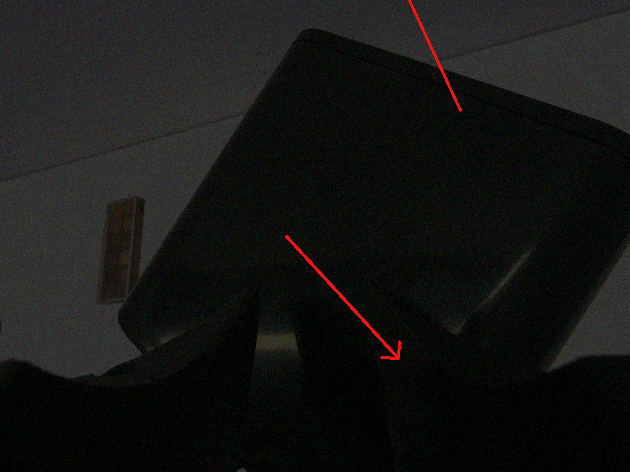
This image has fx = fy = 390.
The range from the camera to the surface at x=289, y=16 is 32.6 centimeters.
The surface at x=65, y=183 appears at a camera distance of 54.2 centimeters.
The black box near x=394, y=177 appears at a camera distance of 16.5 centimeters.
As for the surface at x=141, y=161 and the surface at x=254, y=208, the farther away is the surface at x=141, y=161.
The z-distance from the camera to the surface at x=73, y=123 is 46.4 centimeters.
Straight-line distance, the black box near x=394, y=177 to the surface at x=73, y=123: 45.9 centimeters.
